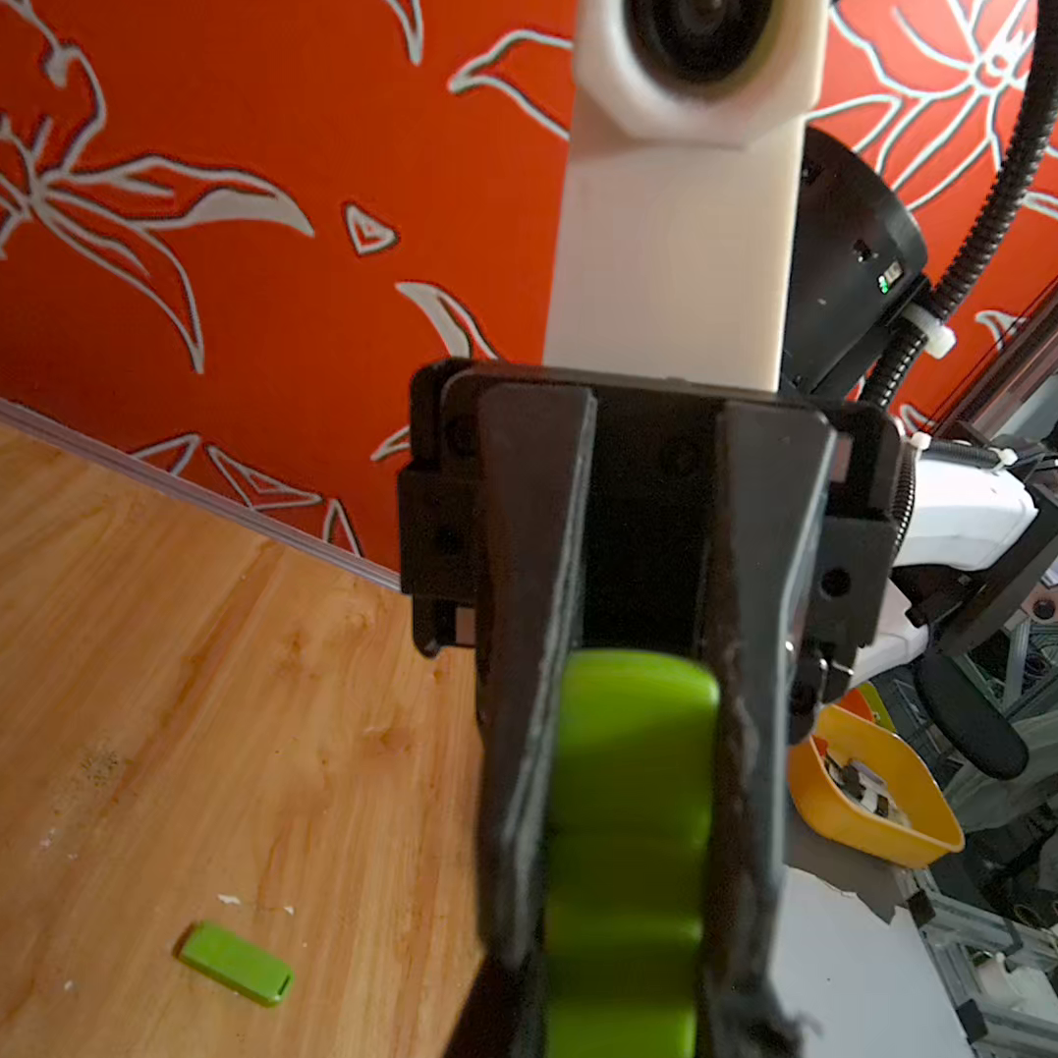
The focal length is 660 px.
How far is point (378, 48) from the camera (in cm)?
49.1
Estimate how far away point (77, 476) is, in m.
0.519
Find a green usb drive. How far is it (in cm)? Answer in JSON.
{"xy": [216, 953], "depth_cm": 35.2}
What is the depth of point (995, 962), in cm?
76.6
